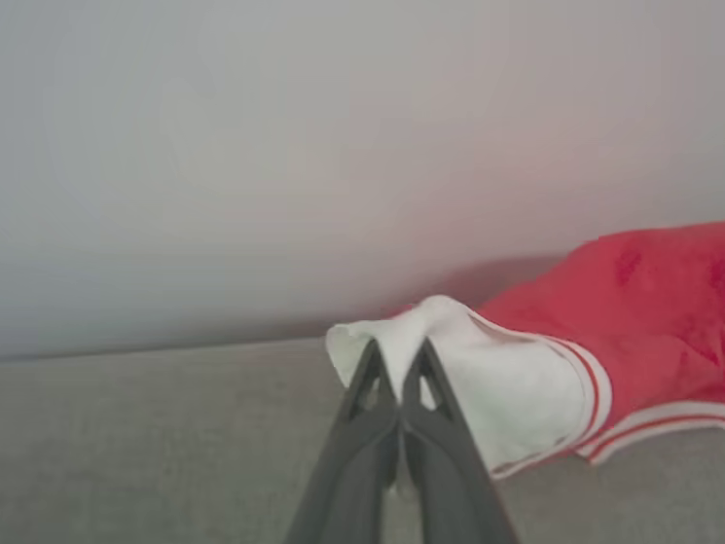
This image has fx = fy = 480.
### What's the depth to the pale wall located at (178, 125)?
280 mm

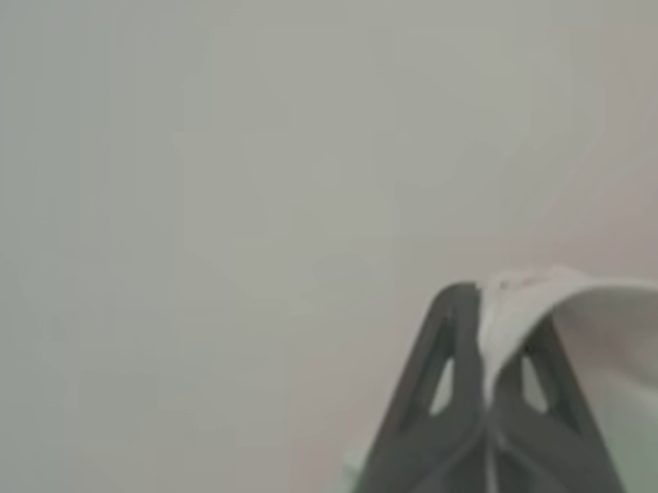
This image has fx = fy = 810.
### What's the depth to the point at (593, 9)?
181 mm

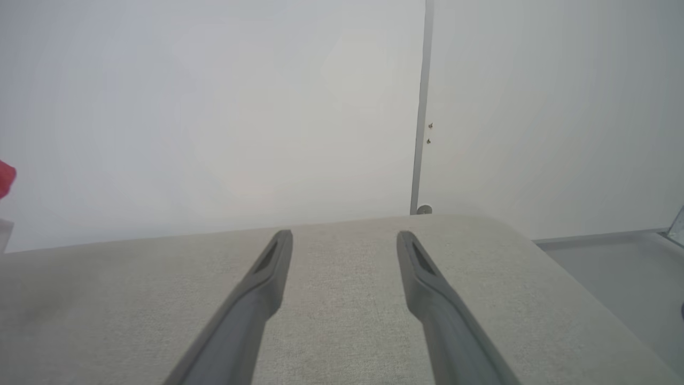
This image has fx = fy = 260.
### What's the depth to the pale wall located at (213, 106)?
531 mm

